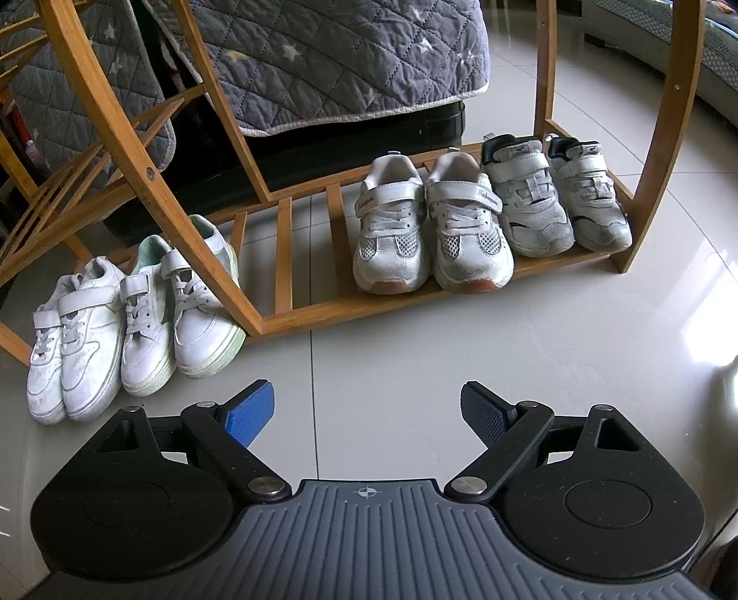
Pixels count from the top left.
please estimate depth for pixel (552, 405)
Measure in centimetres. 27.9 centimetres or so.
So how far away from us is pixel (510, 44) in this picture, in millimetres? About 915 millimetres from the camera.
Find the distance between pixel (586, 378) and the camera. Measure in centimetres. The depth is 28.4 centimetres.
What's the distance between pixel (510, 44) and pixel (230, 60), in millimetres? About 1081 millimetres, straight-line.
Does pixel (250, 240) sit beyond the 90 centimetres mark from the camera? no
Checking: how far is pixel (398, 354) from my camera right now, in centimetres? Depth: 34.0 centimetres.
